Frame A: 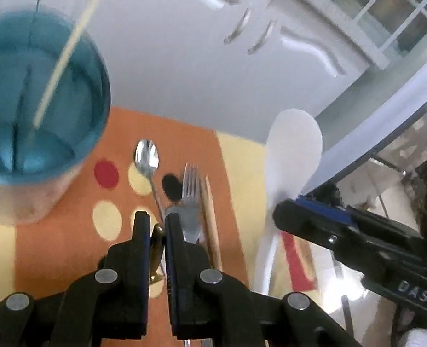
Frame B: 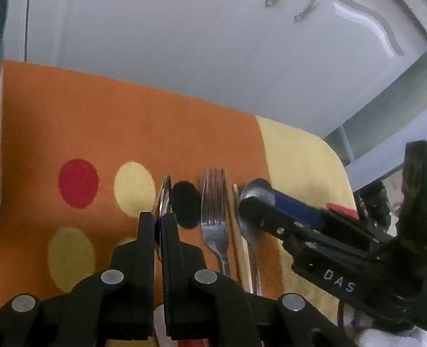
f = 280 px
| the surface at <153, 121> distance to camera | 23 cm. |
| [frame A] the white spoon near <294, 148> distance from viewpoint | 18 cm. |
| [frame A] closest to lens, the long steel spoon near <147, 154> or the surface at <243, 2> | The long steel spoon near <147, 154>. |
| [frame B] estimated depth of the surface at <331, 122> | 84 cm. |
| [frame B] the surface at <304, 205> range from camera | 23 cm. |
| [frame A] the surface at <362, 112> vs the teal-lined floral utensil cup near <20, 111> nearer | The teal-lined floral utensil cup near <20, 111>. |
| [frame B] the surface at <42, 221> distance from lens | 15 cm. |
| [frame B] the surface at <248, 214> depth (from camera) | 22 cm. |
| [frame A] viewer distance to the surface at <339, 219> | 16 cm. |
